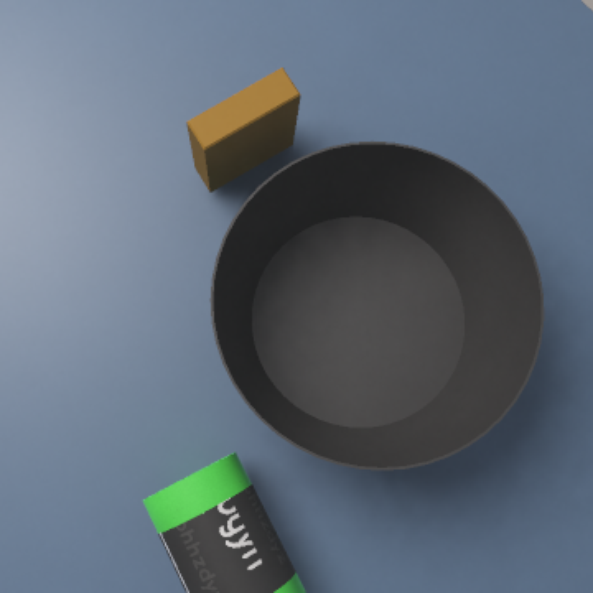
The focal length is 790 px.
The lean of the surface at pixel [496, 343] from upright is 18 deg.
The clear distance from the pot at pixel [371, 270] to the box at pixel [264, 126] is 2.3 centimetres.
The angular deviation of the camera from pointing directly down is 11 deg.
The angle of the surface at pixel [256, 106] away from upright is 89 deg.
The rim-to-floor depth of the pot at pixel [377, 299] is 5.4 centimetres.
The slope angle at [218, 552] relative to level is 3 deg.
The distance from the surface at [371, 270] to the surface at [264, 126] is 8.7 centimetres.
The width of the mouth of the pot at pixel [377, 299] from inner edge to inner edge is 13.2 centimetres.
